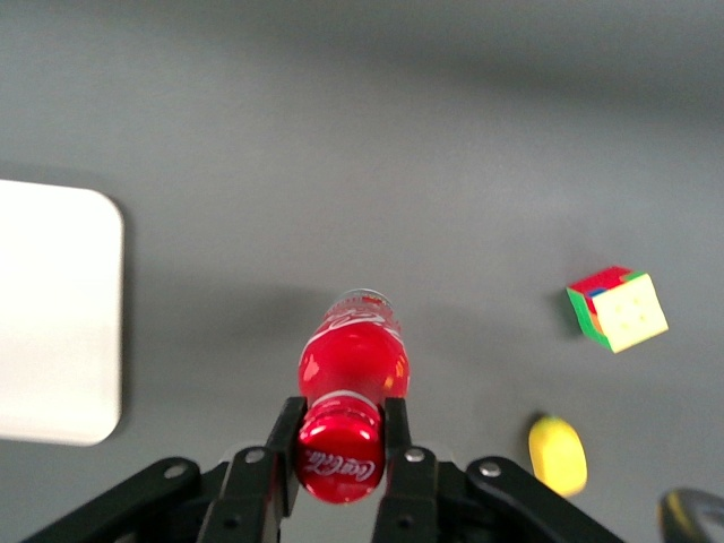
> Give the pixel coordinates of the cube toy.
<615, 308>
